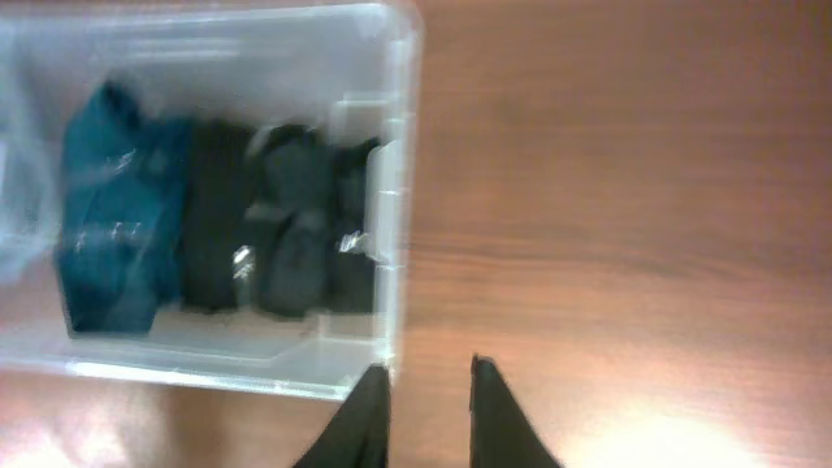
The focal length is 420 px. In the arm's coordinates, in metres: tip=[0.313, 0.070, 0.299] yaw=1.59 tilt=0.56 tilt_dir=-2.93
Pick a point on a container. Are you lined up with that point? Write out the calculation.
Container: at (258, 65)
Going straight down, the gripper lands at: (452, 309)
Gap right in the image ≈ -0.172 m
Gap up in the image ≈ 0.216 m
Image right, in the arm's axes = (cos(yaw), sin(yaw)) = (cos(1.59), sin(1.59)) = (-0.019, 1.000)
Image up, in the arm's axes = (-sin(yaw), cos(yaw)) = (-1.000, -0.019)
Move = gap right · image right + gap up · image up = -0.172 · (-0.019, 1.000) + 0.216 · (-1.000, -0.019) = (-0.213, -0.176) m
New position = tip + move = (0.313, 0.070) + (-0.213, -0.176) = (0.100, -0.106) m
Distance to move = √((-0.213)² + (-0.176)²) = 0.276 m
Lined up (within 0.02 m)? 0.276 ≥ 0.02, so no
